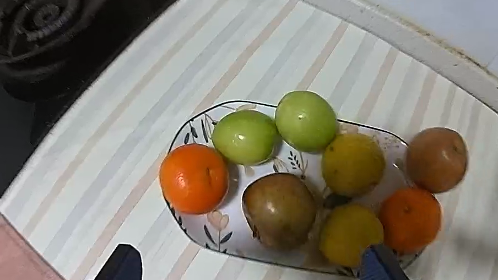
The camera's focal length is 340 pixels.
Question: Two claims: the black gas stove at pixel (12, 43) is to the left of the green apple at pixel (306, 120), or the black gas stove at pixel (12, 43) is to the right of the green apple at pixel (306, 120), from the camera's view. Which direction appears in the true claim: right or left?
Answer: left

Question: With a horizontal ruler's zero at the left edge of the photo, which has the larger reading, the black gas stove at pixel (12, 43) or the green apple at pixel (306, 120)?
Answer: the green apple

